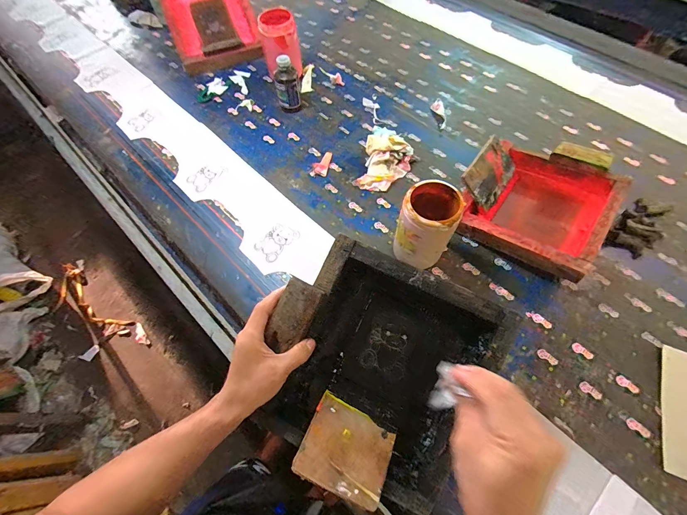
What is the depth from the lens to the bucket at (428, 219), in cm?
57.1
